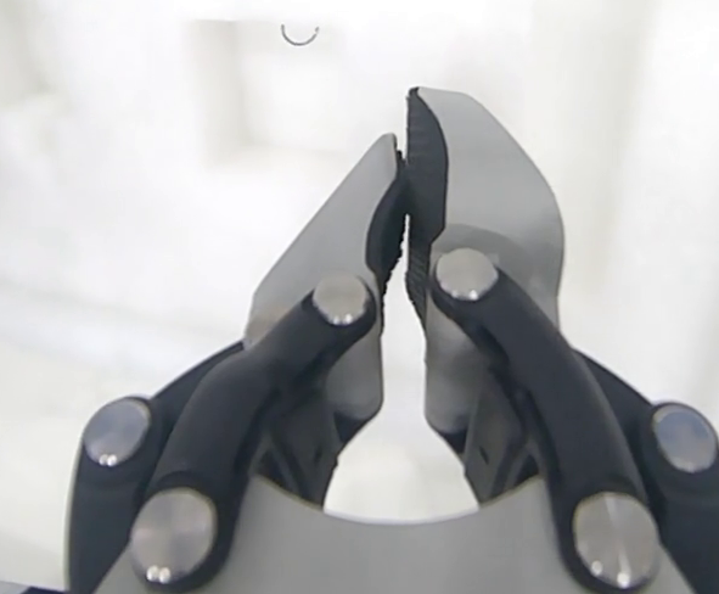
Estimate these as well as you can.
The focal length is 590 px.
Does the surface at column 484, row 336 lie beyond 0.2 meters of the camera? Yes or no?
No.
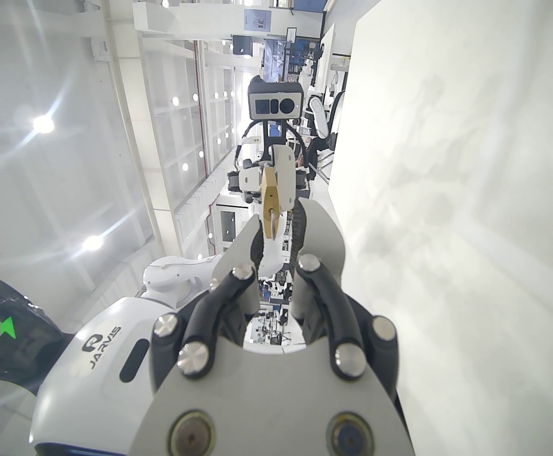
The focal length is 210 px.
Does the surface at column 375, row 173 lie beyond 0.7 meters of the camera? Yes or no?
No.
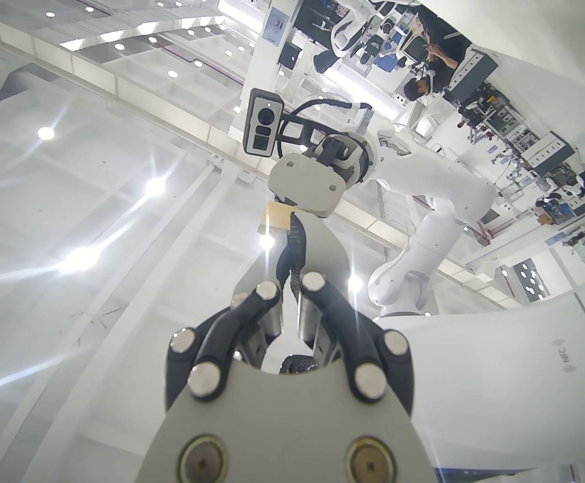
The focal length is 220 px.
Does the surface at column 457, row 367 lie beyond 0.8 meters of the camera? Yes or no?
No.
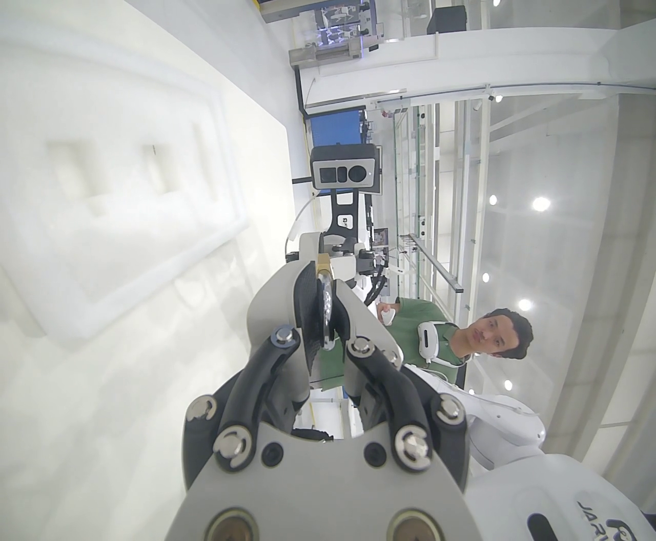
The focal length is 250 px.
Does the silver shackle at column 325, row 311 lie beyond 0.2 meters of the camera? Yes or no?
No.
